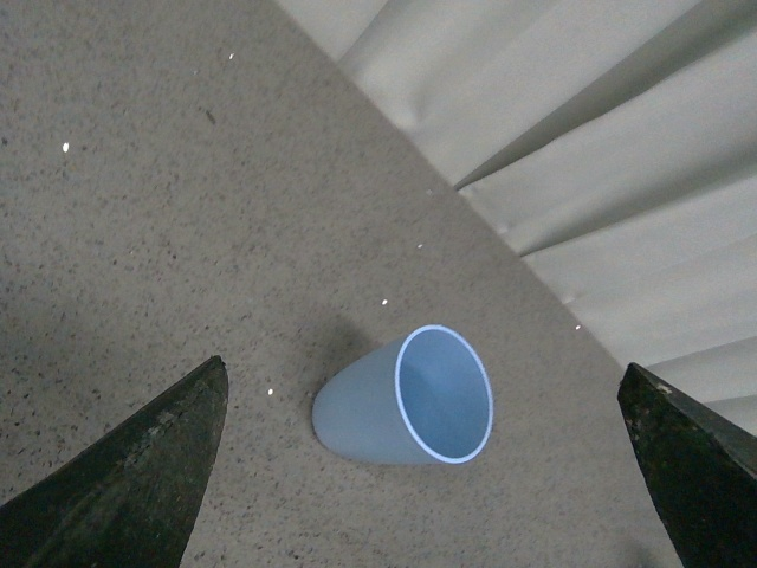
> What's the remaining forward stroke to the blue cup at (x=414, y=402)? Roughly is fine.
6 in.
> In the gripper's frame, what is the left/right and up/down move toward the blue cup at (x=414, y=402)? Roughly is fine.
1 in right / 6 in down.
